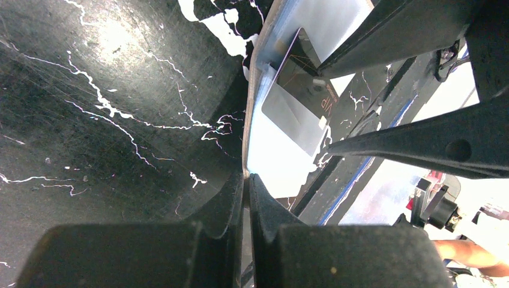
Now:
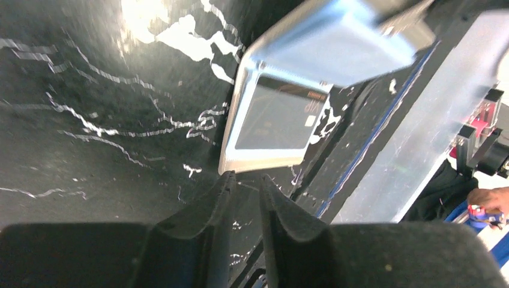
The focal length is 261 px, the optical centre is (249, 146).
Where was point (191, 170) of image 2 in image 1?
[197, 180]
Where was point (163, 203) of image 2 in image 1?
[158, 215]
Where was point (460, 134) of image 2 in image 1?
[418, 186]
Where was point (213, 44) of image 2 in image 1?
[249, 43]
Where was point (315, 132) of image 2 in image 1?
[314, 161]
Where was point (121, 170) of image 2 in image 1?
[124, 166]
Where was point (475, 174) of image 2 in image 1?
[425, 226]
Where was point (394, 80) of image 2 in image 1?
[380, 122]
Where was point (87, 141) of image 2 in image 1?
[95, 121]
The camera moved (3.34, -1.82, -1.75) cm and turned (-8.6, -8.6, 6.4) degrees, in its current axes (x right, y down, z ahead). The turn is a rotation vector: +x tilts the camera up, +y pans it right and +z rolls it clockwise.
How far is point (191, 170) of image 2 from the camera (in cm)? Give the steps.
Same point in image 1: (197, 180)
Lens distortion: small
With the camera's turn undone = (197, 180) rotated by (8.6, 8.6, -6.4) degrees = (239, 144)
Parallax in x = 239 - 191 = 48 px
Pixels from centre = 239 - 249 = -10 px
Depth = (focal length * move right - pixels from centre * move ahead) / parallax = (261 * 3.34 - (-10) * (-1.75)) / 48 = (871.74 - 17.5) / 48 = 854.24 / 48 = 17.8 cm
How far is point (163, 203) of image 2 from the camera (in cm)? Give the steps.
Same point in image 1: (158, 215)
Lens distortion: small
With the camera's turn undone = (158, 215) rotated by (8.6, 8.6, -6.4) degrees = (207, 180)
Parallax in x = 207 - 163 = 44 px
Pixels from centre = 207 - 249 = -42 px
Depth = (focal length * move right - pixels from centre * move ahead) / parallax = (261 * 3.34 - (-42) * (-1.75)) / 44 = (871.74 - 73.5) / 44 = 798.24 / 44 = 18.1 cm
